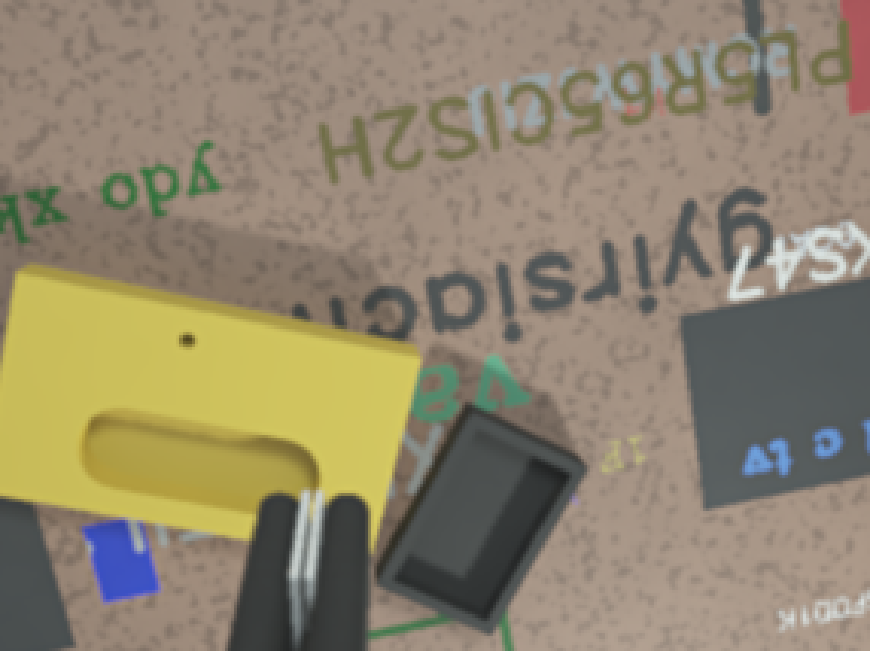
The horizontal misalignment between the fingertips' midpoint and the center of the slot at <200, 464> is 65 mm.
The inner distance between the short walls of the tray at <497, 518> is 60 mm.
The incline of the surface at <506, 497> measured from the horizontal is 0°.
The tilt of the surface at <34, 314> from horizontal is 0°.
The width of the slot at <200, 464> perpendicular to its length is 27 mm.
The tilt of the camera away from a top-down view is 15°.
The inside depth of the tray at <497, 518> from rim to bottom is 8 mm.
